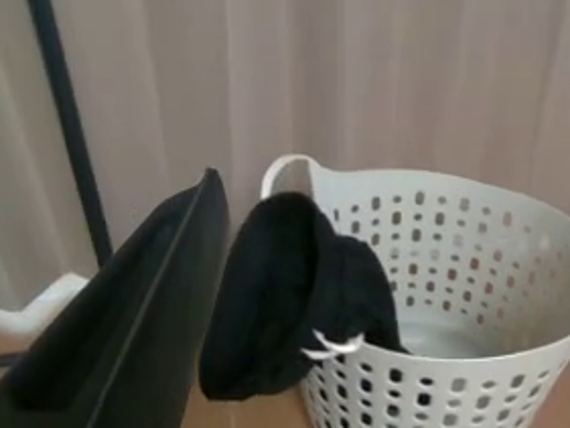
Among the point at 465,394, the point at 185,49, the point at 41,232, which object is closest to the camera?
the point at 465,394

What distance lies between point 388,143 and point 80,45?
0.486 m

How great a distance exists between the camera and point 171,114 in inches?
42.74

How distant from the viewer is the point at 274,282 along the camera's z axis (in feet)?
2.418

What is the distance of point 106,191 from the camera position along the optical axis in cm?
110.2

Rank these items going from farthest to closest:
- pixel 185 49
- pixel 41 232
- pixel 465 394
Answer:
pixel 41 232 > pixel 185 49 > pixel 465 394

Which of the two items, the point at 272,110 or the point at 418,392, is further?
the point at 272,110

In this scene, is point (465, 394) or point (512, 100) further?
point (512, 100)

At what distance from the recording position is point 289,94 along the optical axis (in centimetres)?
106.8

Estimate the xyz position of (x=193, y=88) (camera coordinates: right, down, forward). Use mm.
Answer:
(-128, -186, 1036)

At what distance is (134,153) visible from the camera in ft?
3.620

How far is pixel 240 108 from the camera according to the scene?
40.88 inches

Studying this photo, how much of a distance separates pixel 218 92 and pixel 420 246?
38.5cm

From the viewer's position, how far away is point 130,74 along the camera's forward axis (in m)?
1.038

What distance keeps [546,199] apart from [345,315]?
2.475 feet

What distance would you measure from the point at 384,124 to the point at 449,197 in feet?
0.645

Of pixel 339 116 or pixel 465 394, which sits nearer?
pixel 465 394

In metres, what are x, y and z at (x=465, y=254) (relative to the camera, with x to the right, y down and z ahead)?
(0.284, 0.063, 1.009)

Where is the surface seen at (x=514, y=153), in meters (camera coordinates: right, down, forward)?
(0.429, -0.115, 1.191)

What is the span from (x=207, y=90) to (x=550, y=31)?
21.89 inches

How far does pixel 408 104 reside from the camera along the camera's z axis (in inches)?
42.90

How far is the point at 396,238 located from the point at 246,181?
26.9cm

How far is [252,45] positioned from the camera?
990 millimetres
